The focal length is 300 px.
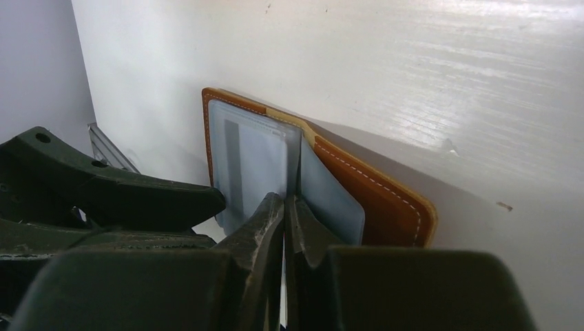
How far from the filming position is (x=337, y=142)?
0.131 metres

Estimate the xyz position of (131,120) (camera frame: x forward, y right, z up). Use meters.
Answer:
(0.351, -0.188, 0.052)

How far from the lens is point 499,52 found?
8.1cm

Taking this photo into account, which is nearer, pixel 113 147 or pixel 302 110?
pixel 302 110

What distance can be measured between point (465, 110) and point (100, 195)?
193mm

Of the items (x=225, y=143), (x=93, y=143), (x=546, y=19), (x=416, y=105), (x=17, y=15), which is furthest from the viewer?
(x=93, y=143)

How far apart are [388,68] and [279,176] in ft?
0.232

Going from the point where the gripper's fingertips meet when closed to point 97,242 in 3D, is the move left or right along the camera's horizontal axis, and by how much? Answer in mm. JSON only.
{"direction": "left", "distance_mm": 83}

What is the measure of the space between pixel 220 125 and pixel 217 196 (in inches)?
1.79

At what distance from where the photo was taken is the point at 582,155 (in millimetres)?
74

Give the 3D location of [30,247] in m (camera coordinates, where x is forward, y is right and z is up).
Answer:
(0.120, -0.106, -0.034)

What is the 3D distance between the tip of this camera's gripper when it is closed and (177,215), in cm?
8.2

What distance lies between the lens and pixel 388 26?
102mm

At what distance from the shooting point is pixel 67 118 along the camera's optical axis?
521mm

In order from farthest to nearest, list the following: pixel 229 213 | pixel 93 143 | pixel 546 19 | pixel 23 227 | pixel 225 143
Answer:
pixel 93 143, pixel 229 213, pixel 225 143, pixel 23 227, pixel 546 19

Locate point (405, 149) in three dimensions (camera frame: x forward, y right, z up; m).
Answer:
(0.108, 0.042, 0.005)

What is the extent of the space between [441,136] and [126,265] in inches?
3.81

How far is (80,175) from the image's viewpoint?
17.1 centimetres

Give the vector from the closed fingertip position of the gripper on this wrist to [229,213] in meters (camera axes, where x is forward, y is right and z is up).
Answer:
(0.047, -0.037, -0.014)

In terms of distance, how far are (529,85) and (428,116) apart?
2.8cm

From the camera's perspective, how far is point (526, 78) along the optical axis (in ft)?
0.257

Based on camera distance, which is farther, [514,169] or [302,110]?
[302,110]

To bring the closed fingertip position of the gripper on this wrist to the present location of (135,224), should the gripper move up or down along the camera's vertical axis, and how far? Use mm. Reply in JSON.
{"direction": "down", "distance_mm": 20}

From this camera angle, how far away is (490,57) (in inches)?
3.27

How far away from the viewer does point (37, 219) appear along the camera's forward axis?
0.157m

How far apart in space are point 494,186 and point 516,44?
0.133 feet

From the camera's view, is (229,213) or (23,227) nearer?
(23,227)
